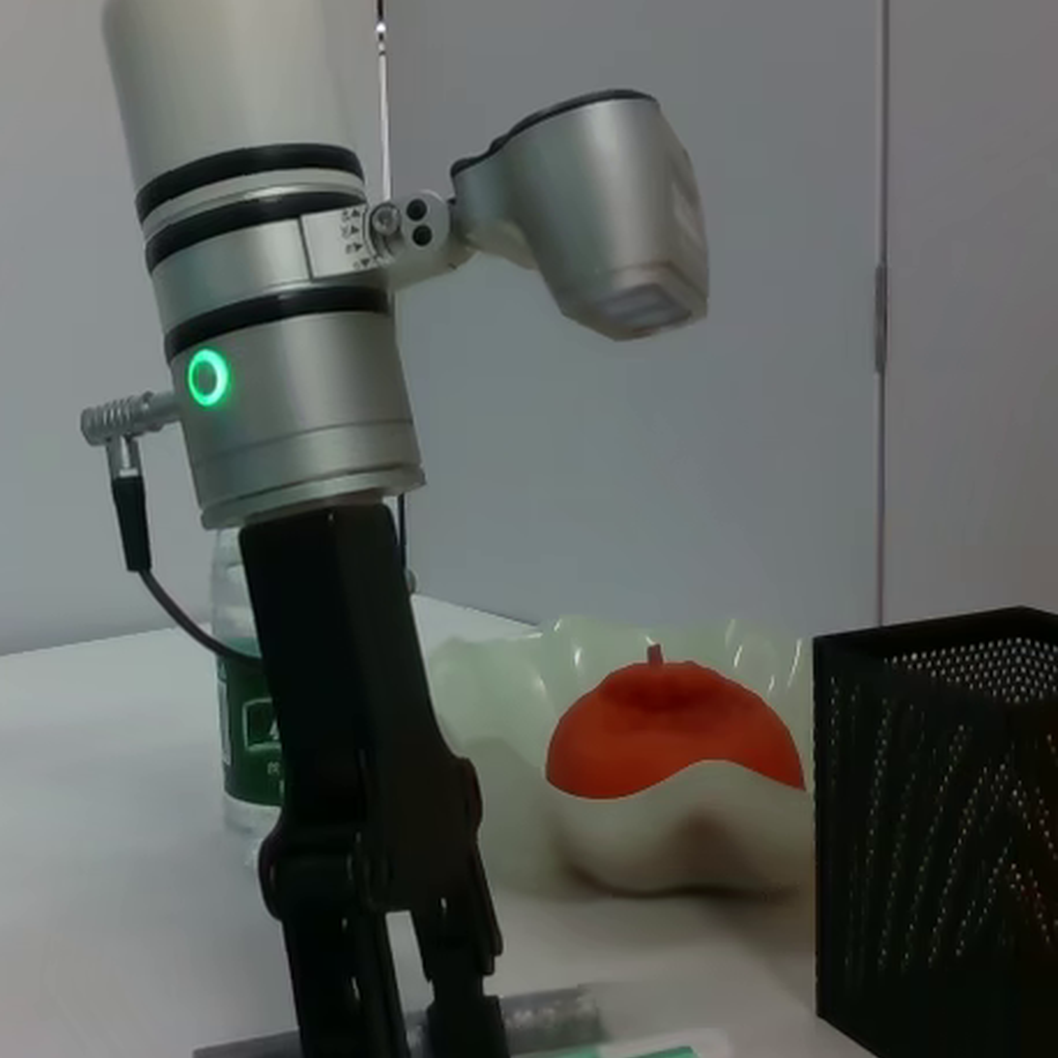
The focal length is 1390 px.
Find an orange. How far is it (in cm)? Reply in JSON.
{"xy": [677, 728], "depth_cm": 48.3}
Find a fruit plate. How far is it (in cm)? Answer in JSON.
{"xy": [620, 842], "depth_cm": 45.1}
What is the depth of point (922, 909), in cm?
35.2
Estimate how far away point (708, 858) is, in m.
0.463
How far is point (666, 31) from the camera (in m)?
0.739
